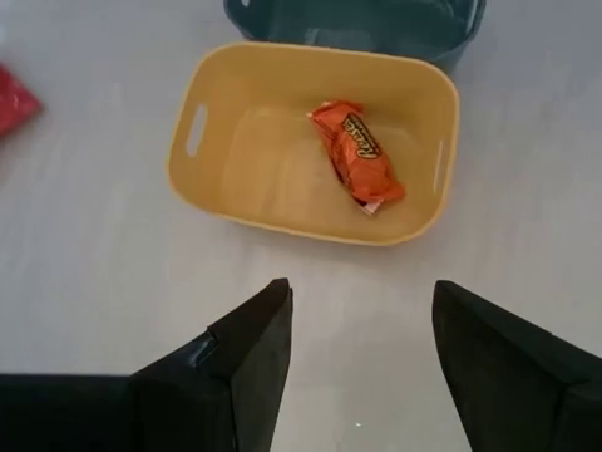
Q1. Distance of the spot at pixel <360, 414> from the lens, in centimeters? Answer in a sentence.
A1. The spot at pixel <360, 414> appears at a camera distance of 23.6 cm.

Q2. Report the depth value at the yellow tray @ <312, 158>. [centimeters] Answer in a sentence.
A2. The yellow tray @ <312, 158> has a depth from the camera of 27.7 cm.

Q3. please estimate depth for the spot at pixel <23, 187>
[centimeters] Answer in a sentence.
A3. Measured from the camera, the spot at pixel <23, 187> is 31.4 cm away.

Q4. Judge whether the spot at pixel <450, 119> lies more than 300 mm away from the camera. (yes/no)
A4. no

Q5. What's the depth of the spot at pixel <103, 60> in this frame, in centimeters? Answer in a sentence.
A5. The spot at pixel <103, 60> is at a depth of 33.3 cm.

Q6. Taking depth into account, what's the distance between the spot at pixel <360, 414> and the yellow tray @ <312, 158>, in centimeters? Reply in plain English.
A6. Straight-line distance, the spot at pixel <360, 414> to the yellow tray @ <312, 158>: 16.4 cm.

